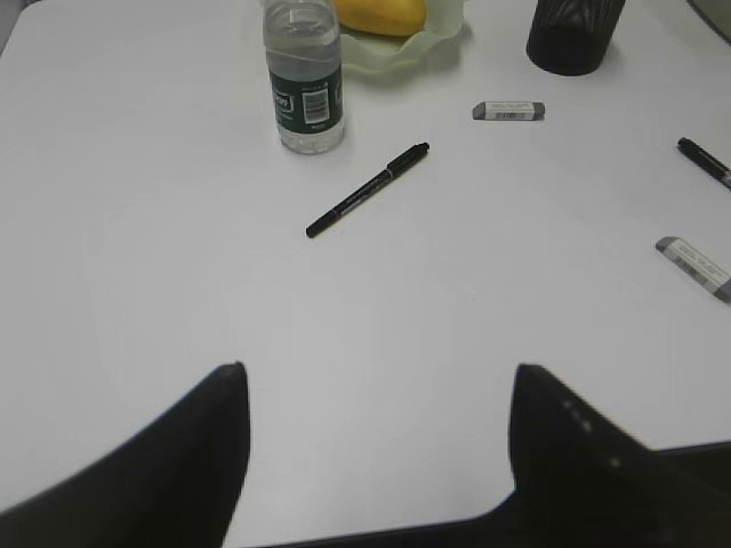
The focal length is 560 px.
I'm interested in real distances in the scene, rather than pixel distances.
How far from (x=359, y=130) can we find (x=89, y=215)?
9.44 inches

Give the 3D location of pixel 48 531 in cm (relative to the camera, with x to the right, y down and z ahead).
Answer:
(-3.5, 3.1, 6.3)

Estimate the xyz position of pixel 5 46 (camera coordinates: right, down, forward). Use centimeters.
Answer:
(-38.0, -21.8, 59.5)

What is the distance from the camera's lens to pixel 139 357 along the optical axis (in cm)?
38.3

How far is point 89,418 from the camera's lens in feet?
1.175

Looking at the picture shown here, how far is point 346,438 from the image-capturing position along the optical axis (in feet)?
1.152

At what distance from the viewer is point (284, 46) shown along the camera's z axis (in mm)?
421

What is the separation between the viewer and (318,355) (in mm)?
384

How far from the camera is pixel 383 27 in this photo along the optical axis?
581 millimetres

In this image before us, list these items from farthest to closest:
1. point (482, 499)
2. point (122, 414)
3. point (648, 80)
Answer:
point (648, 80)
point (122, 414)
point (482, 499)

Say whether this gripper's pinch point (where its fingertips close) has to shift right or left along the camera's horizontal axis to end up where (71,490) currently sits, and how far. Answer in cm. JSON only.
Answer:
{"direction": "left", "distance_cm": 4.1}

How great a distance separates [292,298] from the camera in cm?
41.1

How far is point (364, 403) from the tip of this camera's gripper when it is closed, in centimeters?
25.2

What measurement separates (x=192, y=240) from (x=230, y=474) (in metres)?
0.357

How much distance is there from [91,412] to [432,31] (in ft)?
1.526

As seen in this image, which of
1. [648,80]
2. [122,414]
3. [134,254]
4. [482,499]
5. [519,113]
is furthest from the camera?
[648,80]

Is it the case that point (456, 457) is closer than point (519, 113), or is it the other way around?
point (456, 457)

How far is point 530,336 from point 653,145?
239 mm

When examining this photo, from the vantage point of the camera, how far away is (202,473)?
9.3cm

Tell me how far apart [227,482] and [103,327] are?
331 mm

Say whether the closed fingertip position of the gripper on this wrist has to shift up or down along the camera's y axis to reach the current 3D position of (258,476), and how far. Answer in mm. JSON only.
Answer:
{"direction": "down", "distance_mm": 98}

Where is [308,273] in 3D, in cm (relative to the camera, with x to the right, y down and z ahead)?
(-4.3, 1.5, 42.4)

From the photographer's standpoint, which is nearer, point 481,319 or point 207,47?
point 481,319

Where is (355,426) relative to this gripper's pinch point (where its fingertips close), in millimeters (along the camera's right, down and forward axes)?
(-9, 74, 236)

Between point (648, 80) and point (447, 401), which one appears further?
point (648, 80)

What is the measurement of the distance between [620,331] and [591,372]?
1.64 inches

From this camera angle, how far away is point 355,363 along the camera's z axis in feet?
1.249
